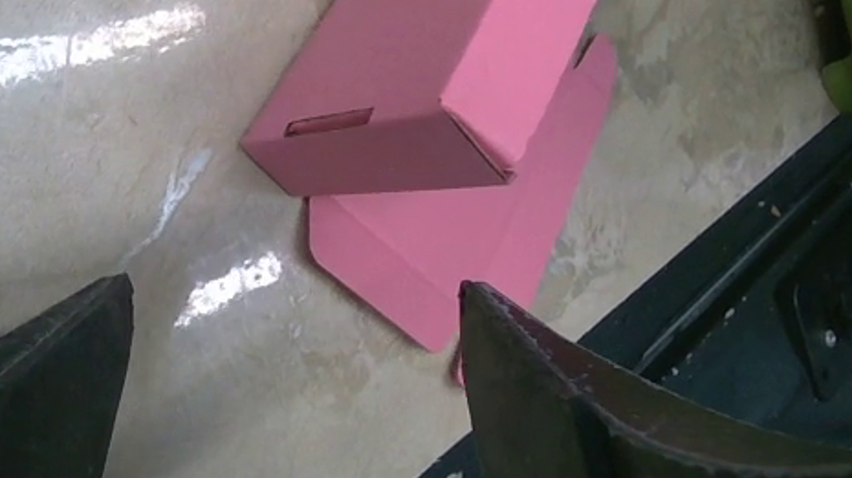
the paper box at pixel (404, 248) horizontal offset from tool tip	right by 3.2 cm
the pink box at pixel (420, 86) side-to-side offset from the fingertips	right by 2.7 cm
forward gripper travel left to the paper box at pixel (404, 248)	5.9 cm
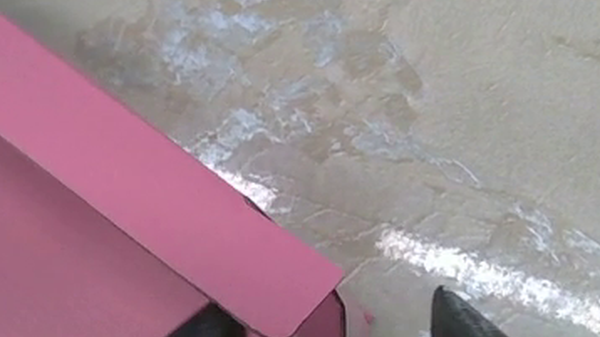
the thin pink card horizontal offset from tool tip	left by 10.4 cm
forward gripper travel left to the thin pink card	5.9 cm
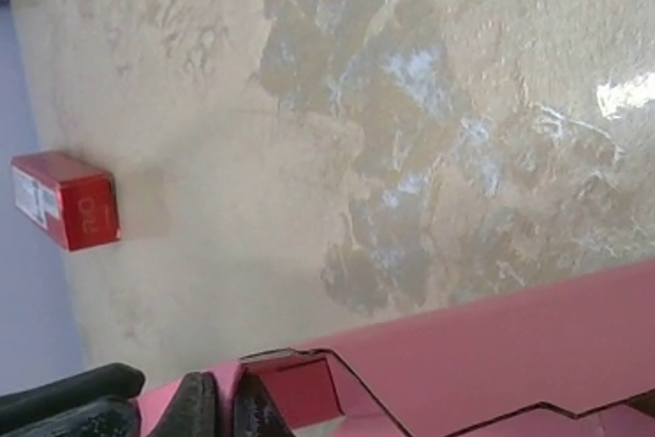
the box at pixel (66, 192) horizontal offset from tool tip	left by 11.3 cm
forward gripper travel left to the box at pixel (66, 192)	27.6 cm
